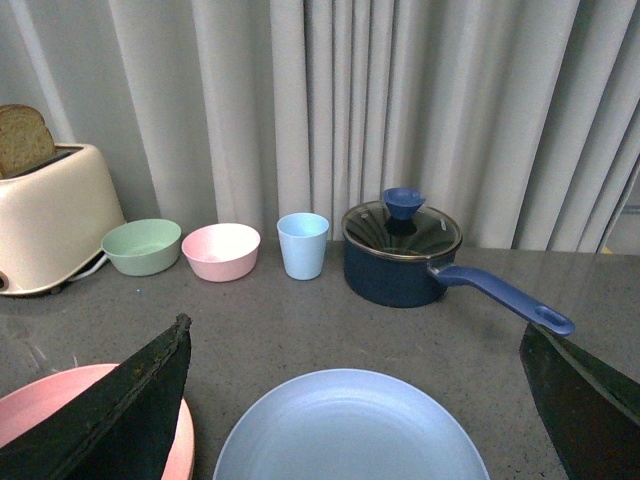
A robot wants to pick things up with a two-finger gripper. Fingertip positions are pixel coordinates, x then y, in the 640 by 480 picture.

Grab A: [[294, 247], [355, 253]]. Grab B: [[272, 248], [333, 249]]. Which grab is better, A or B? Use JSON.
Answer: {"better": "B", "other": "slips"}

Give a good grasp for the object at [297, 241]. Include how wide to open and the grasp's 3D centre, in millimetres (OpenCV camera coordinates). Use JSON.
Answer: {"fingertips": [[275, 251], [332, 251]], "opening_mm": 82, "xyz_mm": [-24, 9, 576]}

